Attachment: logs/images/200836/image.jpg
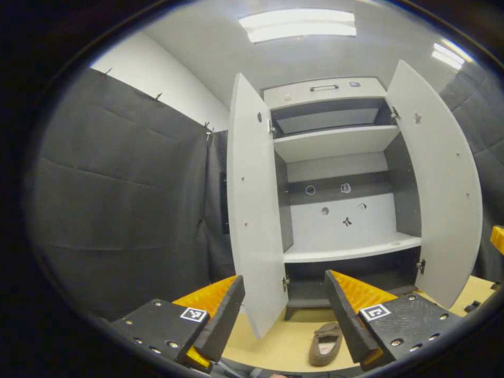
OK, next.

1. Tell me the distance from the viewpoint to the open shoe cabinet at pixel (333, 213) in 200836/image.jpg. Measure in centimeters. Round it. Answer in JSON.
{"answer_cm": 65}
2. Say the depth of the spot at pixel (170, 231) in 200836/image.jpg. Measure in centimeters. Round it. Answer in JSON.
{"answer_cm": 95}
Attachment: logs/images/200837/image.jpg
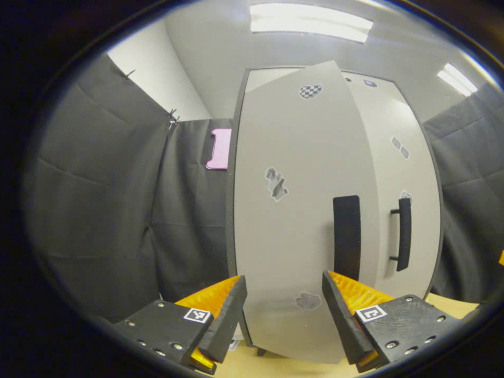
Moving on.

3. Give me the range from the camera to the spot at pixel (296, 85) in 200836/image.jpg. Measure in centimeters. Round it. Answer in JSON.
{"answer_cm": 57}
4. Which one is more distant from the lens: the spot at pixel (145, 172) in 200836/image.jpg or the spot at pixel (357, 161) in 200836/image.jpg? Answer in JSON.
{"answer": "spot at pixel (145, 172) in 200836/image.jpg"}
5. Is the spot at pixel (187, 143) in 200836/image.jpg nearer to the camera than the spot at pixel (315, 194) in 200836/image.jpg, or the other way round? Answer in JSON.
{"answer": "spot at pixel (315, 194) in 200836/image.jpg"}
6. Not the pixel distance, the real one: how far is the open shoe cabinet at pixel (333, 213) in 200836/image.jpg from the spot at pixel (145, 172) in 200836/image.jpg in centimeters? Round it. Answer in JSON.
{"answer_cm": 105}
